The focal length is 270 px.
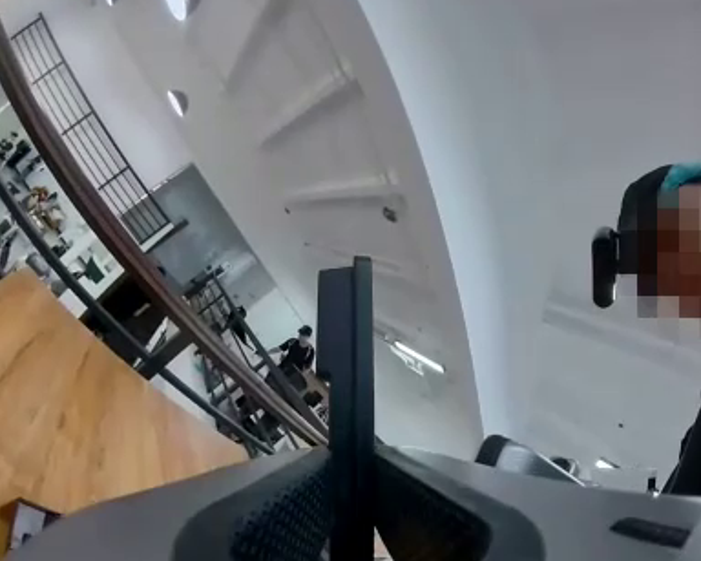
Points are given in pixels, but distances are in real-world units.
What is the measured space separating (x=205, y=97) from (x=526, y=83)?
6054mm

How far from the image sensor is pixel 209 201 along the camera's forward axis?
6.015 metres

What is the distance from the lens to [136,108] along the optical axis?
4.449 m

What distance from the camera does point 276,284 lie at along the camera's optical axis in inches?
292.73

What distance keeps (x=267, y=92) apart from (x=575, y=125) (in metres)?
4.754

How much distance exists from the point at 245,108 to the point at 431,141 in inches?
218.93

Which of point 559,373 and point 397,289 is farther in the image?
point 397,289

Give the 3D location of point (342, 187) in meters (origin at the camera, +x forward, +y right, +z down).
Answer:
(4.554, -0.138, -1.568)

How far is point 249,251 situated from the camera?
268.58 inches

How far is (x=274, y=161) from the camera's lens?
19.254 ft

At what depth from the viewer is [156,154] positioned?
16.197 ft

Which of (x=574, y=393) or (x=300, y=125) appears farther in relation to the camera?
(x=300, y=125)

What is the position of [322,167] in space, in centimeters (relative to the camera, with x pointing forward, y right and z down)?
(477.7, -50.1, -202.4)

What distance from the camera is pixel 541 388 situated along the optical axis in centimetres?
324.5

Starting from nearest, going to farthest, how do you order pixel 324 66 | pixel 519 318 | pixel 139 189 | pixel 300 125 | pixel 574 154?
pixel 574 154, pixel 519 318, pixel 324 66, pixel 300 125, pixel 139 189

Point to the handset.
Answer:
[30, 523]

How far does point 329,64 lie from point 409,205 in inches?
119.22

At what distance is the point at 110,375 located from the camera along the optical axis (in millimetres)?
553
